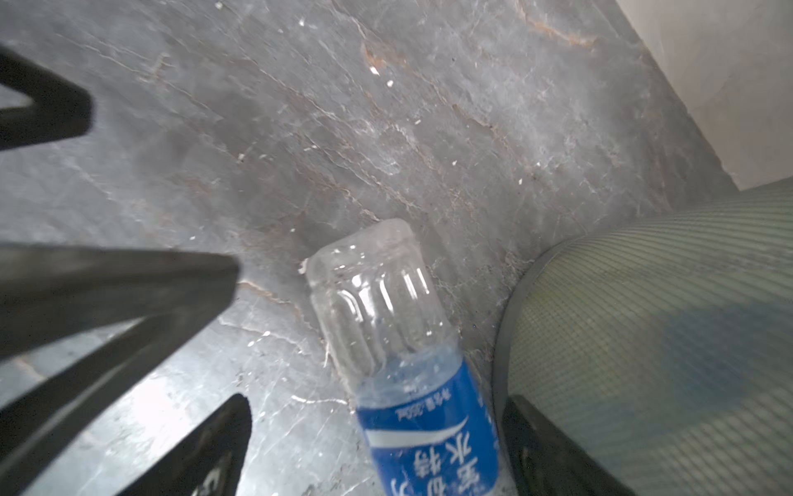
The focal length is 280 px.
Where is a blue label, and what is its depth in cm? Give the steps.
Pixel: (430, 438)
Edge pixels: (378, 471), (492, 419)
Apparent span = √((492 − 378)² + (471 − 419)²) = 125 px
Real span ≈ 5.7 cm
Distance = focal length × real span ÷ apparent span = 280 × 5.7 ÷ 125 = 12.8 cm
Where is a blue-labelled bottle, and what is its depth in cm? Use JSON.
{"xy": [403, 397], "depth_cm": 12.4}
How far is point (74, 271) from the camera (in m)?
0.043
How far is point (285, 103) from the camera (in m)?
0.186
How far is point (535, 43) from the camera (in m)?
0.245
